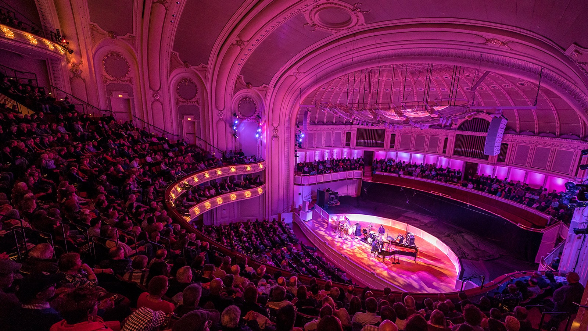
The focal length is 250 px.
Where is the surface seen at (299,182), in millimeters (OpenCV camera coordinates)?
(427, 1339, 20297)

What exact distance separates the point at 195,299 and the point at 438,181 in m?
21.1

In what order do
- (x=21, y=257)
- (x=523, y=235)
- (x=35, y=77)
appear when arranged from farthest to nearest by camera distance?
(x=523, y=235), (x=35, y=77), (x=21, y=257)

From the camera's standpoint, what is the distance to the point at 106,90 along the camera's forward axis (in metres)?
13.7

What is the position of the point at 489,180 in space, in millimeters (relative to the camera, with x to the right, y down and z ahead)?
(13757, 1020, 17812)

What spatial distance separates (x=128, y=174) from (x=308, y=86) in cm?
1166

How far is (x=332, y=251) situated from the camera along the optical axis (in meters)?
14.7

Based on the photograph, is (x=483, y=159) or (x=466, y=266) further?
(x=483, y=159)

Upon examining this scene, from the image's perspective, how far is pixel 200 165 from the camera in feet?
45.1

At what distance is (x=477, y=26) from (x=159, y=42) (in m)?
14.0

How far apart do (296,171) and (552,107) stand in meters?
16.2

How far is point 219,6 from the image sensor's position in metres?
10.5

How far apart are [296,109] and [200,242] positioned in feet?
45.1

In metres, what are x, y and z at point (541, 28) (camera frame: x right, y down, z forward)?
(6.23, -3.45, 6.37)

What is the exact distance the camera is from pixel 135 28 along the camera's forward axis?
13.0 meters

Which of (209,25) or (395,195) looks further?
(395,195)

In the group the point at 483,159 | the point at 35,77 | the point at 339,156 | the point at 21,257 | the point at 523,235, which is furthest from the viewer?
the point at 339,156

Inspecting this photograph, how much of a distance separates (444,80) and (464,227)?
9953 millimetres

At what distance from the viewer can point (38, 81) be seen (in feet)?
38.7

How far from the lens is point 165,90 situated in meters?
14.9

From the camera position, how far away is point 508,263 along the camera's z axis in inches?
524

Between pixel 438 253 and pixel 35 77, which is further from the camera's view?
pixel 438 253

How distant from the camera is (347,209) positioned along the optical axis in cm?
2125
